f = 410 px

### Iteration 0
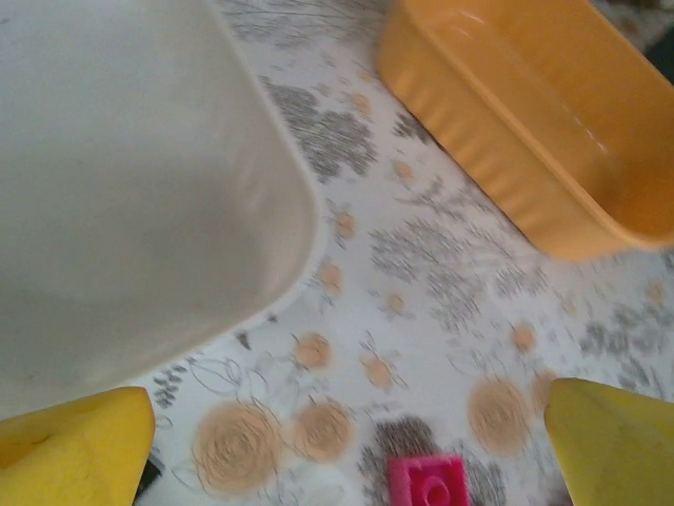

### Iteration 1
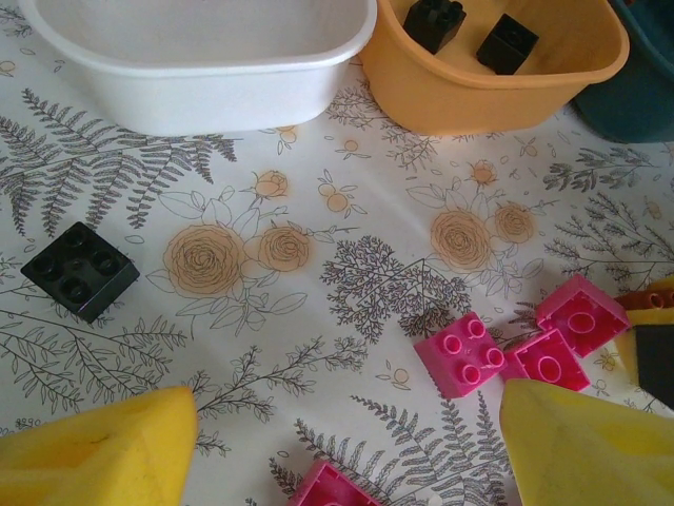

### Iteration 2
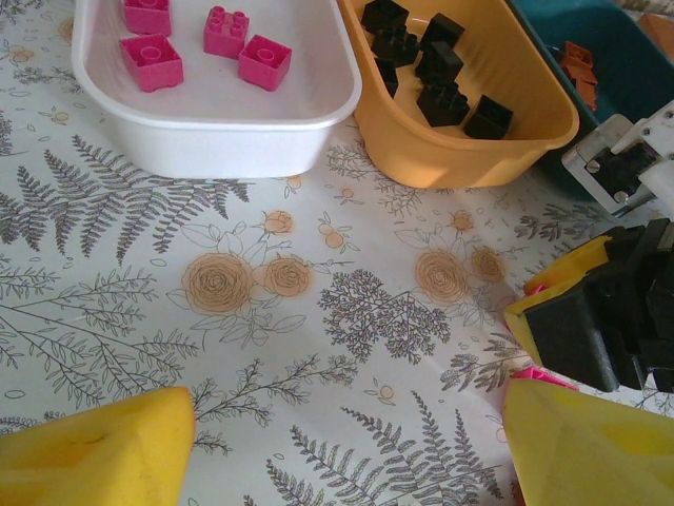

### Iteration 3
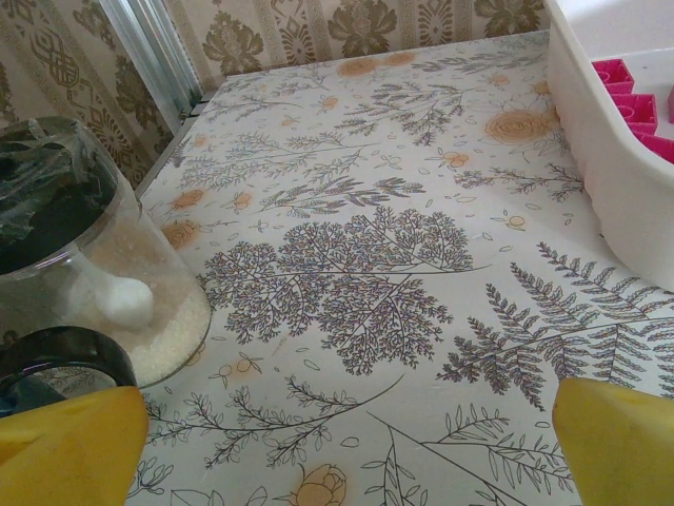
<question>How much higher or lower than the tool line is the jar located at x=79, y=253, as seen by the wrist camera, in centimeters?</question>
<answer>0.8 up</answer>
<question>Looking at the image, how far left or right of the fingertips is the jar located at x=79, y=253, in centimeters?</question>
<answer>9.5 to the left</answer>
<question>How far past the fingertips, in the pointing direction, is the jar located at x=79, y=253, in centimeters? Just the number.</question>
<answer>6.1</answer>
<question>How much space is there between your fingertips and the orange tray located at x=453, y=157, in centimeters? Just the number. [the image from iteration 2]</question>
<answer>21.6</answer>
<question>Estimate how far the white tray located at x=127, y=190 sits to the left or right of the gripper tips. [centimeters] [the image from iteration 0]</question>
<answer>11.5 to the left</answer>
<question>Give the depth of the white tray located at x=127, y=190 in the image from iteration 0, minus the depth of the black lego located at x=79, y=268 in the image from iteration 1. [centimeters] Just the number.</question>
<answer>3.8</answer>
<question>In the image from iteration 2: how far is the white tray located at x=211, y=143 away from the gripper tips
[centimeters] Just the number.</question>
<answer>18.6</answer>
